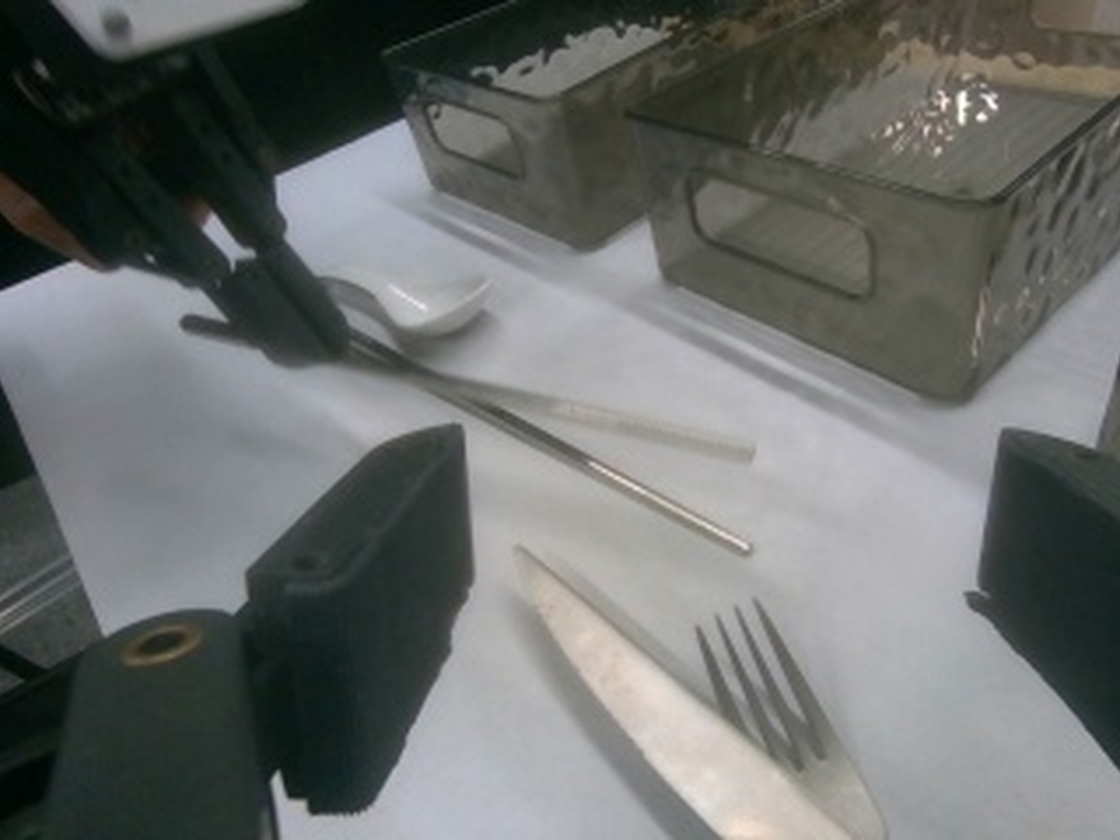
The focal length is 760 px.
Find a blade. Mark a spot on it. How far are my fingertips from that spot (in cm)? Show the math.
Where the fingertips would meet: pixel (716, 479), depth ≈ 11.2 cm
Blade: pixel (705, 761), depth ≈ 17.2 cm
Forward = object depth - fingertip depth = 17.2 - 11.2 = 6.0 cm
Right of the fingertips ≈ 0.2 cm
Down from the fingertips ≈ 6.9 cm
Distance = √(forward² + right² + down²) = √(6.0² + 0.2² + 6.9²) = 9.1 cm
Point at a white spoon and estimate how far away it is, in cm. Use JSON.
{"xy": [428, 306], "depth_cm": 33.6}
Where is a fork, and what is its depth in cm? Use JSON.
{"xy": [803, 743], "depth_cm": 18.2}
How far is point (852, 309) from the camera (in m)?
0.260
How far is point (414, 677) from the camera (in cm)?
7.9
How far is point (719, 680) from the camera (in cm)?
19.7
